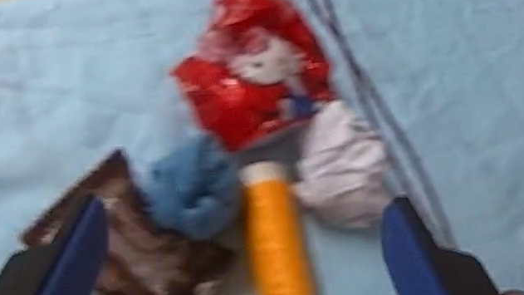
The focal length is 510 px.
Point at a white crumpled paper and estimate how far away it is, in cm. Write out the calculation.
Pixel: (343, 168)
Edges: (340, 229), (350, 109)
Size in the image = √((350 - 340)² + (229 - 109)²) = 120 px
True size ≈ 4.4 cm
Depth = focal length · true size / size in the image = 510 · 4.4 / 120 = 18.7 cm
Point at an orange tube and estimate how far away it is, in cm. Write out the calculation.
Pixel: (276, 243)
Edges: (246, 252), (304, 238)
Size in the image = √((304 - 246)² + (252 - 238)²) = 60 px
True size ≈ 2.0 cm
Depth = focal length · true size / size in the image = 510 · 2.0 / 60 = 17.0 cm
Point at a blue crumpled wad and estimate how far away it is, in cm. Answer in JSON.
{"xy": [193, 183], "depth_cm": 15.6}
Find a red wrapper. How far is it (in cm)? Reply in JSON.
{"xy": [257, 77], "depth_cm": 18.0}
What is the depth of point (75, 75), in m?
0.207
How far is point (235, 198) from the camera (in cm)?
16.7
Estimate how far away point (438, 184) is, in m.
0.200
